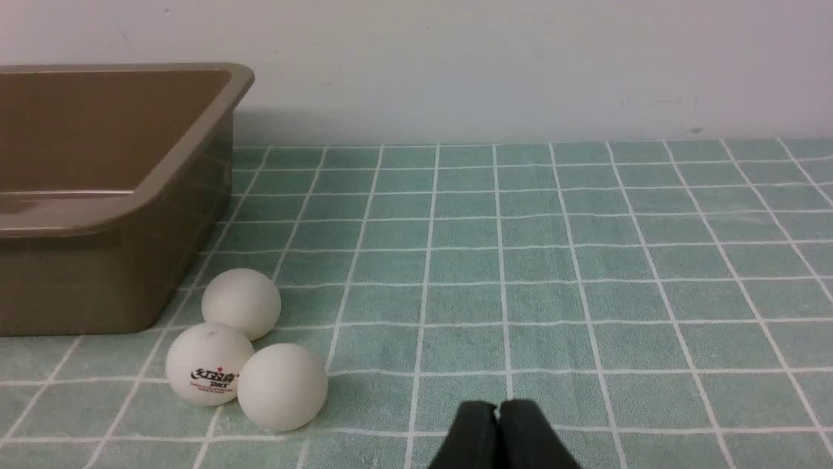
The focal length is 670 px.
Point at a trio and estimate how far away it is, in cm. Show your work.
Position in the image: (209, 365)
Edges: (202, 323), (325, 399)
Apparent span = sqrt((325 - 202)^2 + (399 - 323)^2) = 145 px
Actual span ≈ 7.2 cm
Distance = focal length * actual span / apparent span = 670 * 7.2 / 145 = 33.3 cm
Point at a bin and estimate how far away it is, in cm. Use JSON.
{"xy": [102, 280], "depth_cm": 34.2}
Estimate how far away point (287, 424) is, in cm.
30.4
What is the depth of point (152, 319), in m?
0.379
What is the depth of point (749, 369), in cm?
33.7
